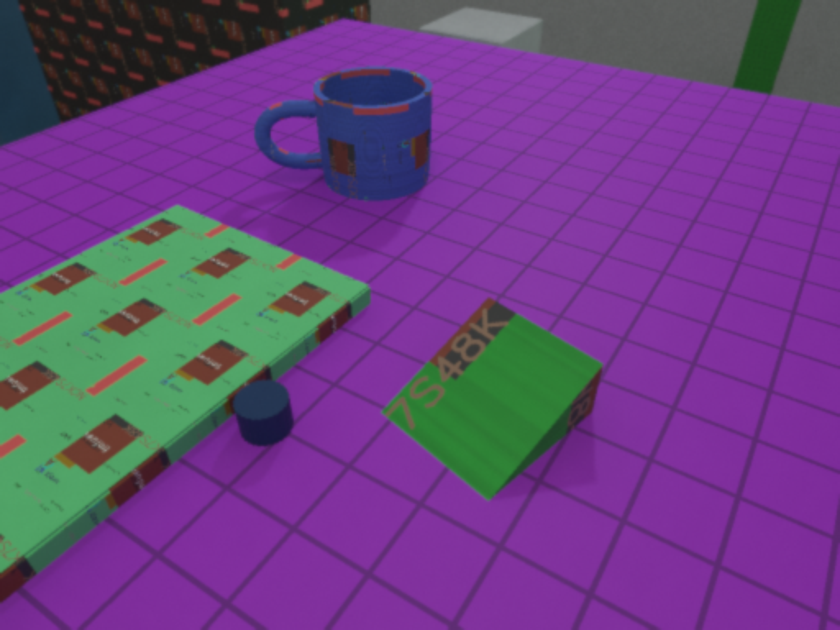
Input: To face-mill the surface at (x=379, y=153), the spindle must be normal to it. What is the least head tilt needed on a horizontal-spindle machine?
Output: 1 deg
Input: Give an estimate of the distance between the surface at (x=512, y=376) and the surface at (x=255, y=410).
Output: 4.0 inches
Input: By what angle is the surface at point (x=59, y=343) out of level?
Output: 0 deg
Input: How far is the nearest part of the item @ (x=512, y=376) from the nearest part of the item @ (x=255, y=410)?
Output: 1.4 inches
